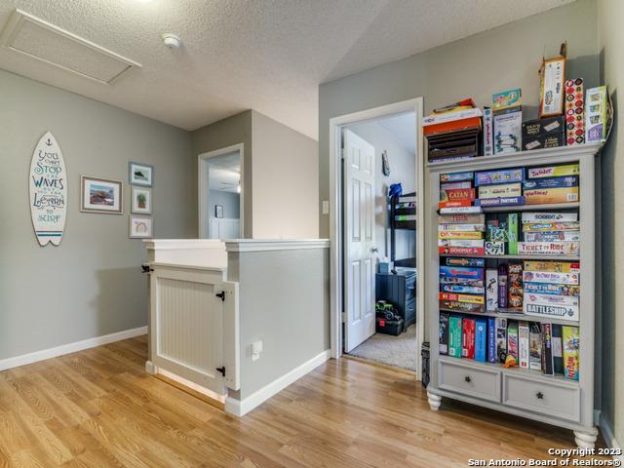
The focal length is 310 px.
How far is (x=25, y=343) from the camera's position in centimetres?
260

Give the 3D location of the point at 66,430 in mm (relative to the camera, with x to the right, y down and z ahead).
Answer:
(-1353, 1084, 1688)

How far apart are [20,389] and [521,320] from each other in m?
3.30

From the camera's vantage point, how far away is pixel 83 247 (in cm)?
297

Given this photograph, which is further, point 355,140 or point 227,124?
point 227,124

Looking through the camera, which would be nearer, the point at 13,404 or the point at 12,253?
the point at 13,404

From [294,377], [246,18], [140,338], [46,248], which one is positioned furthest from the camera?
[140,338]

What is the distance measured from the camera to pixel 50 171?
2.75 metres

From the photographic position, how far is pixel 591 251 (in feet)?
4.89

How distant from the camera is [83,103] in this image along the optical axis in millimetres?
2992

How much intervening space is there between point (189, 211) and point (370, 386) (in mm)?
3024

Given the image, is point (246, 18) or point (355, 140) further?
point (355, 140)

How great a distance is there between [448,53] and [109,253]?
11.6ft

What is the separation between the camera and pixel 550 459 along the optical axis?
1446 mm

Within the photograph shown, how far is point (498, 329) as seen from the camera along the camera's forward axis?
175 cm

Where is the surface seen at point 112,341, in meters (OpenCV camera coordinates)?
(-2.05, 1.11, 3.15)

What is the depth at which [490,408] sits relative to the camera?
170 centimetres

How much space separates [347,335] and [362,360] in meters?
0.24

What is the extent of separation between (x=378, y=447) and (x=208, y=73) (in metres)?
2.91

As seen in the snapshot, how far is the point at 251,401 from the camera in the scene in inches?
74.2

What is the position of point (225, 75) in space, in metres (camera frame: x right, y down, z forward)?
(-0.74, -1.35, 2.62)

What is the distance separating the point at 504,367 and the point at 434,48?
7.09ft

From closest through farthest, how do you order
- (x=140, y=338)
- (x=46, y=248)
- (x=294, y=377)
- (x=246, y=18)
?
(x=246, y=18), (x=294, y=377), (x=46, y=248), (x=140, y=338)
